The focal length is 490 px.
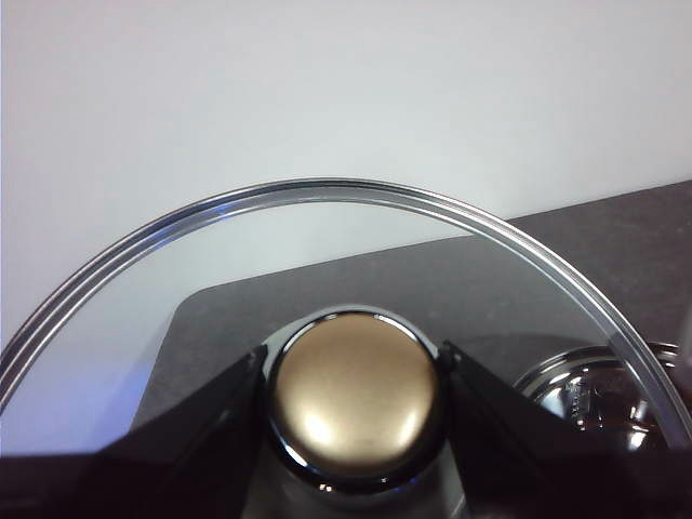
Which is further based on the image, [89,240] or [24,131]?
[89,240]

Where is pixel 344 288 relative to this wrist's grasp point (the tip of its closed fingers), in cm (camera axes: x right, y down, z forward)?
(-1.7, 2.1, 70.5)

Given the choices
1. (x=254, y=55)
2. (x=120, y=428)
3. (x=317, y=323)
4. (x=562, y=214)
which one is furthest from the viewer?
(x=120, y=428)

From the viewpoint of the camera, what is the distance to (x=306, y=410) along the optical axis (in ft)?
0.34

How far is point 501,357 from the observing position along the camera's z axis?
640mm

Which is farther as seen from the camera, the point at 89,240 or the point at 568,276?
the point at 89,240

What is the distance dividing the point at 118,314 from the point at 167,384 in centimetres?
23.1

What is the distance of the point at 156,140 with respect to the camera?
737 mm

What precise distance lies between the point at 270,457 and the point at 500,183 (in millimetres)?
773

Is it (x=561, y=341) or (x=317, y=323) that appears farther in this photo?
(x=561, y=341)

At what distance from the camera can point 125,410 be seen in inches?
37.61

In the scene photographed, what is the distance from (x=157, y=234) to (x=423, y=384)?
11.3cm

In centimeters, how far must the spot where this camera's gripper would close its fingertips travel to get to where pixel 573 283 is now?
9.8

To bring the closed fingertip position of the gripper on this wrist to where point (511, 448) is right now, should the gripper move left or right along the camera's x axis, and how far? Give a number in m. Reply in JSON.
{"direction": "right", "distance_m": 0.027}

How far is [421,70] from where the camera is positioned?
28.41 inches

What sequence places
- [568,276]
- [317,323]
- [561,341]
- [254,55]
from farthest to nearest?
[254,55] → [561,341] → [568,276] → [317,323]

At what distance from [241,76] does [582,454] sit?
72.4cm

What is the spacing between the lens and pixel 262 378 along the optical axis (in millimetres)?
112

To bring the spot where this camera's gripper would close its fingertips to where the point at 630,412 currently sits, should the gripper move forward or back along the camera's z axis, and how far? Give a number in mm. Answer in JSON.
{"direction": "forward", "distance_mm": 283}

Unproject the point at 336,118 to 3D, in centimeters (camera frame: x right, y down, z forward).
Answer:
(-2.6, -21.6, 74.7)

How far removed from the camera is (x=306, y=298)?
83.7cm

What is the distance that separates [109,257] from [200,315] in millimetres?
728

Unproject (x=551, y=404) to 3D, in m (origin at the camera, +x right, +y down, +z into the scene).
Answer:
(0.170, 0.125, 0.424)

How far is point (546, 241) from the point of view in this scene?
826 millimetres

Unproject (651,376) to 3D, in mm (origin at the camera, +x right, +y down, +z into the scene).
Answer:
(102, 40, 169)

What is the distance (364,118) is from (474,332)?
14.08 inches

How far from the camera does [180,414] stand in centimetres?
9.2
